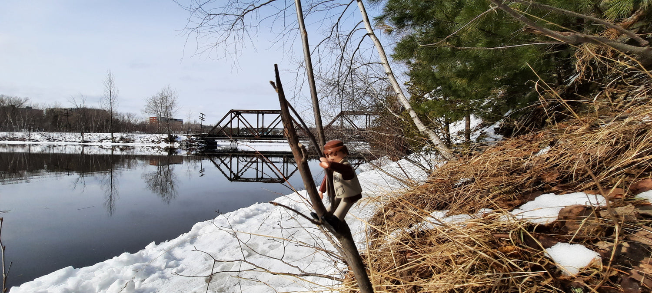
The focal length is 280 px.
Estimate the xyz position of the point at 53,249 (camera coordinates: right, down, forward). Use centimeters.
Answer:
(-372, 141, 384)

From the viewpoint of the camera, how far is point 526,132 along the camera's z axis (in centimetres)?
303

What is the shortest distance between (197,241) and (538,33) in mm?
3959

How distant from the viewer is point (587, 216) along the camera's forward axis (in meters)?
1.16

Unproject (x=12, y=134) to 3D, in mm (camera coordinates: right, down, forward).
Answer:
(-37959, -1422, 34062)

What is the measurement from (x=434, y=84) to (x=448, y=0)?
1.17 m

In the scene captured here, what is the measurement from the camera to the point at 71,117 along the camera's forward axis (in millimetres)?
48438

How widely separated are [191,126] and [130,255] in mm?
59226

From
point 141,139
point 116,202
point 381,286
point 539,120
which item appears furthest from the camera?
point 141,139

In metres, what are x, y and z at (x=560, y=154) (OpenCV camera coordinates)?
(1.54, 0.05, 1.85)

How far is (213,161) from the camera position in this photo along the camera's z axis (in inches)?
549

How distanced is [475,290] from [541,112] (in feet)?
8.81

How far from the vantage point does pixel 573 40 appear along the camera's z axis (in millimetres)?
1425

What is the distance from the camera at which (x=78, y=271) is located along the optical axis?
9.53 feet

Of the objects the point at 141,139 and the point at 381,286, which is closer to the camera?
the point at 381,286

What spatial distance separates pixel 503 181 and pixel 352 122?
5.11 m

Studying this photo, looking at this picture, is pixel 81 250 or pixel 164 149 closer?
pixel 81 250

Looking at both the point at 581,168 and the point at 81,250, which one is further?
the point at 81,250

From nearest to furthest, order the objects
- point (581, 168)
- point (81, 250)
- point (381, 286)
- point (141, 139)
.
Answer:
point (381, 286), point (581, 168), point (81, 250), point (141, 139)

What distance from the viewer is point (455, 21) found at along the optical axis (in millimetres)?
2635

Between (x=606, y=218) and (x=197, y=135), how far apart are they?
95.9 feet

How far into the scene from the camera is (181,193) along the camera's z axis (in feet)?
24.1

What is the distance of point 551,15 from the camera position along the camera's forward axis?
8.21 ft
